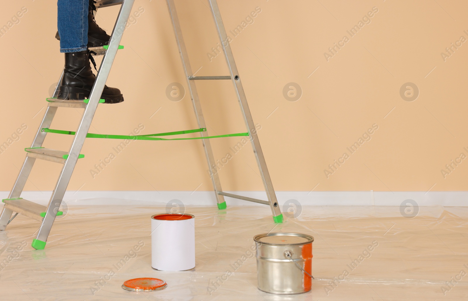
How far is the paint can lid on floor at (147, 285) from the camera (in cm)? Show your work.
Endpoints: (122, 284), (166, 284)
Real size ≈ 14.9 cm
Size in pixels = 166 - 122 = 44 px
Focal length ≈ 1310 px
Distance = focal length * real size / size in pixels = 1310 * 14.9 / 44 = 443.6 cm
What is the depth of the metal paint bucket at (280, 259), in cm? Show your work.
Endpoints: (283, 232), (283, 294)
Real size ≈ 20.5 cm
Size in pixels = 294 - 232 = 62 px
Distance = focal length * real size / size in pixels = 1310 * 20.5 / 62 = 433.1 cm
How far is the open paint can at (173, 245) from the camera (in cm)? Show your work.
Endpoints: (173, 213), (173, 271)
Real size ≈ 20.0 cm
Size in pixels = 271 - 213 = 58 px
Distance = focal length * real size / size in pixels = 1310 * 20.0 / 58 = 451.7 cm
